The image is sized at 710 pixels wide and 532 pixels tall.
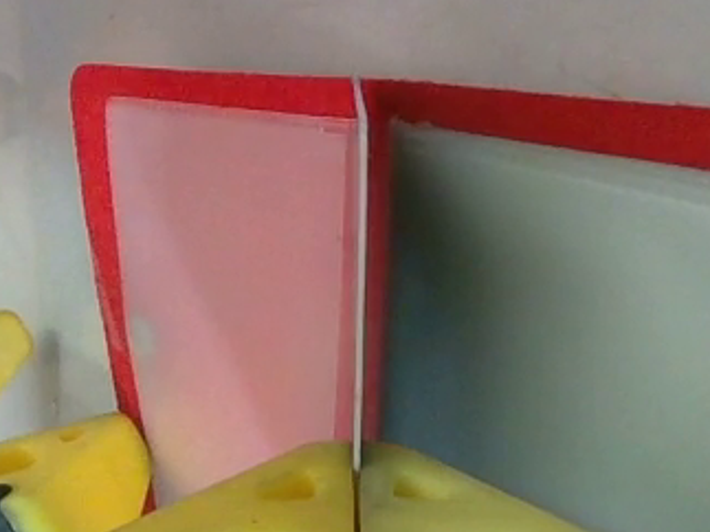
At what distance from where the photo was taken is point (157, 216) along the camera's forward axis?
0.542 ft

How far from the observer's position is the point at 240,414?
16.0 centimetres

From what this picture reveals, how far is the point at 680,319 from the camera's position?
9.6 centimetres

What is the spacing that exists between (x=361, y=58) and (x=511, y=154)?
0.038 metres

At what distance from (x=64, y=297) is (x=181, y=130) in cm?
12.7

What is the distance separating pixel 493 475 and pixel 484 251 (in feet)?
0.102

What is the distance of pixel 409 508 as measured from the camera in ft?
0.257

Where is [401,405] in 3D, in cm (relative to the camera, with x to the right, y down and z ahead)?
(0.7, 2.1, 13.6)

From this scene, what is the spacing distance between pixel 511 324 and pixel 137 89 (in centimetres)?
8.6

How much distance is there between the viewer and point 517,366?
0.115 meters

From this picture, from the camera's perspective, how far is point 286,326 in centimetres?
14.4

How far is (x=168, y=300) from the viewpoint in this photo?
170 mm

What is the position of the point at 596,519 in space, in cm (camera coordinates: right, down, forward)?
(2.9, 3.1, 10.8)

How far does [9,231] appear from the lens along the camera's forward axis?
0.299 metres

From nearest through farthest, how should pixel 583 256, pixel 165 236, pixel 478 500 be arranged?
pixel 478 500 < pixel 583 256 < pixel 165 236

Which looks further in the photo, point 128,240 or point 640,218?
point 128,240

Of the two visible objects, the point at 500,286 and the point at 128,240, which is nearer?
the point at 500,286

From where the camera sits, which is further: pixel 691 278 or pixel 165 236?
pixel 165 236

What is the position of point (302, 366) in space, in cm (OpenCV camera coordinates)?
(-0.9, 1.6, 14.3)

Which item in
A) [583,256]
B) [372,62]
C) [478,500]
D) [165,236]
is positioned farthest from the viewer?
[165,236]

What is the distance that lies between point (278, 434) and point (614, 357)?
0.068 m

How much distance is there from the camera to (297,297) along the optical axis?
0.461ft

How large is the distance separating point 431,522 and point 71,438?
117 millimetres
